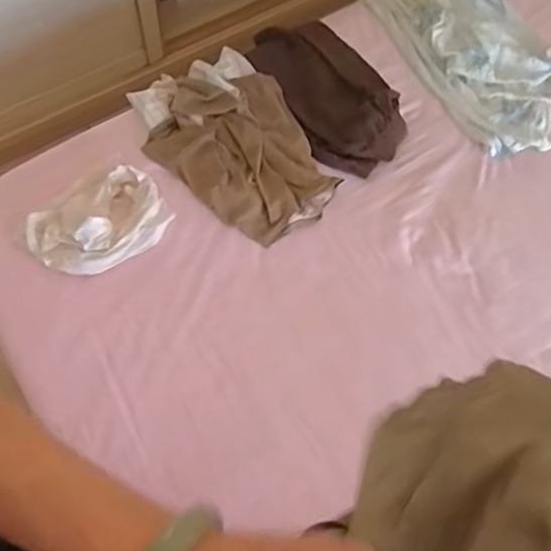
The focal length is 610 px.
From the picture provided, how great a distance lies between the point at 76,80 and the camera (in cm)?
151.0

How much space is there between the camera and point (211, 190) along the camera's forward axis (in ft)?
3.456

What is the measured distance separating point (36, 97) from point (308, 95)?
0.724m

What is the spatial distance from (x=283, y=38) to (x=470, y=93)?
0.377 m

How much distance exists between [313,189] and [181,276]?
27.0cm

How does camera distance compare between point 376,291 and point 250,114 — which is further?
point 250,114

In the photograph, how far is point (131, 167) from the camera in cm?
103.7

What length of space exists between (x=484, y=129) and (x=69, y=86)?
0.996 m

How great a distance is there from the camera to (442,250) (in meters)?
1.037

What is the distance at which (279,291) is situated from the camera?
0.985 metres

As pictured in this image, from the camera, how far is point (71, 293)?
987 millimetres

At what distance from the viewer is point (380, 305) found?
3.171 feet

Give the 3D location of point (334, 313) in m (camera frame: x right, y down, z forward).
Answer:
(0.093, 0.060, 0.963)

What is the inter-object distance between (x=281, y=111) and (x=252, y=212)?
8.77 inches

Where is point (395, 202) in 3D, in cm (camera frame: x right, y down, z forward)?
(21.1, -12.8, 107.2)

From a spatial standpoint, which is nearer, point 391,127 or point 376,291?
point 376,291

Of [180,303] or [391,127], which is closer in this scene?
[180,303]

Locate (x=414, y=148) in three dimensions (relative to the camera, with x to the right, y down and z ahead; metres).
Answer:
(0.255, -0.235, 1.128)

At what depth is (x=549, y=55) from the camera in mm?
1211

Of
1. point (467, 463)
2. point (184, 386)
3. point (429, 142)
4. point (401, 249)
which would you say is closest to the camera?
point (467, 463)

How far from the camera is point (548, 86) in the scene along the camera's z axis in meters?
1.184

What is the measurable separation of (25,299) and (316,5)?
1.261 m

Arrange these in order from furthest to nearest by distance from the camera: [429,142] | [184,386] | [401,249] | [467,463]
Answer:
1. [429,142]
2. [401,249]
3. [184,386]
4. [467,463]
